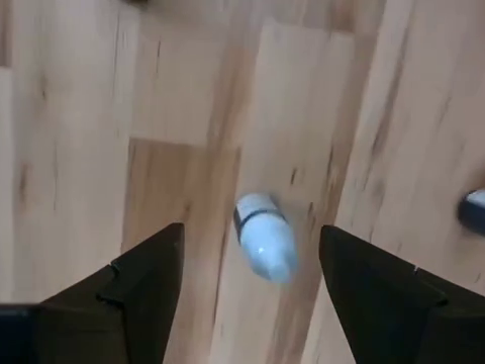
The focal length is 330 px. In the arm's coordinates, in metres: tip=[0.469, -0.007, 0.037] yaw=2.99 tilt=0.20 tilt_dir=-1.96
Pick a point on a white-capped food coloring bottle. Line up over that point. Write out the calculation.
White-capped food coloring bottle: pixel (263, 235)
Spot straight below the gripper: (259, 241)
Offset right in the image: about 0.000 m
Offset up in the image: about 0.005 m
Image right, in the arm's axes = (cos(yaw), sin(yaw)) = (cos(2.99), sin(2.99)) = (-0.989, 0.151)
Image up, in the arm's axes = (-sin(yaw), cos(yaw)) = (-0.151, -0.989)
Move = offset right * image right + offset up * image up = 0.000 * (-0.989, 0.151) + 0.005 * (-0.151, -0.989) = (-0.001, -0.005) m
New position = tip + move = (0.469, -0.007) + (-0.001, -0.005) = (0.468, -0.012) m
Length of the move = sqrt((-0.001)^2 + (-0.005)^2) = 0.005 m
Already lined up (within 0.02 m)? 0.005 < 0.02, so yes
